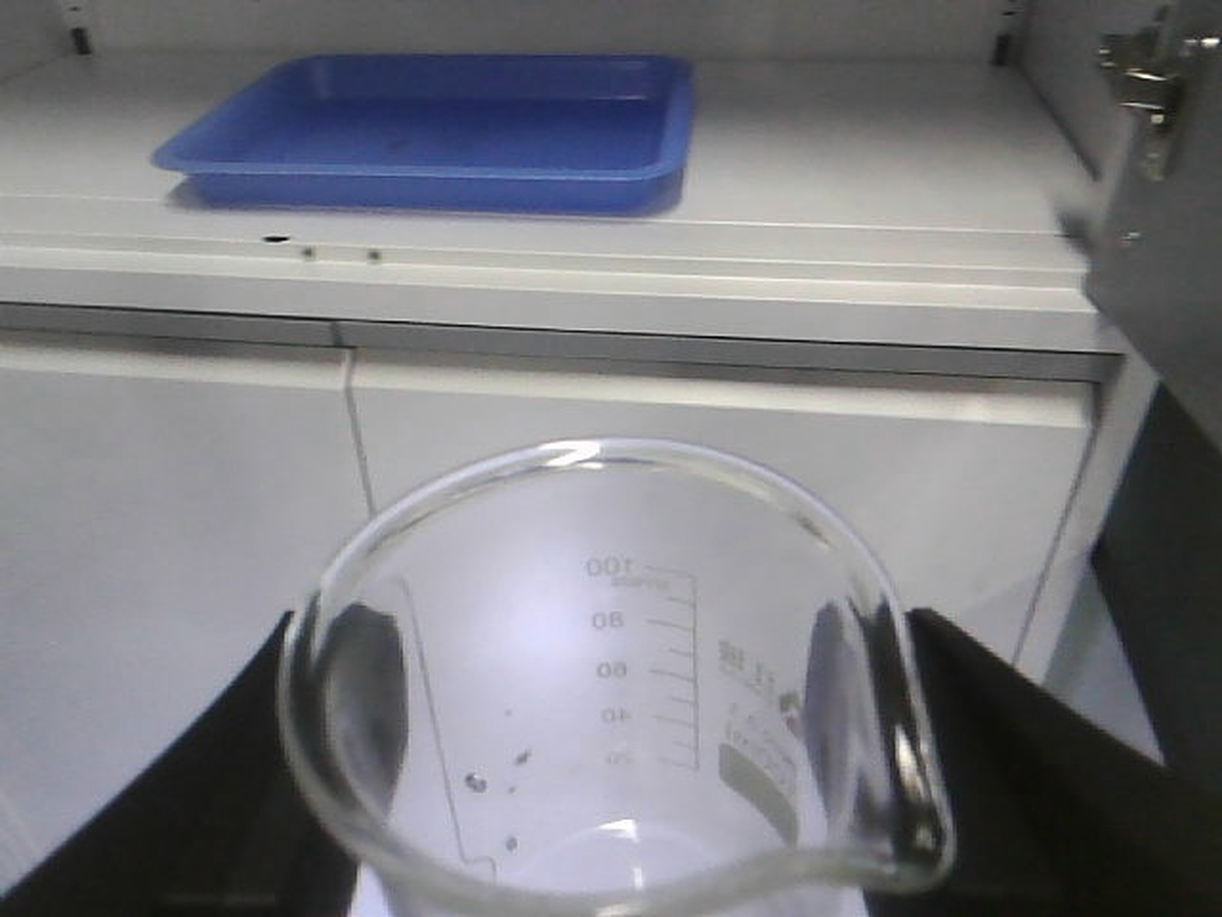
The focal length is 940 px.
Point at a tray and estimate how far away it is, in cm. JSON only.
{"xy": [451, 132], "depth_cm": 70.4}
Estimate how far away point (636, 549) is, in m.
0.126
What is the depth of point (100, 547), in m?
0.653
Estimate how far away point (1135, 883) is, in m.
0.066
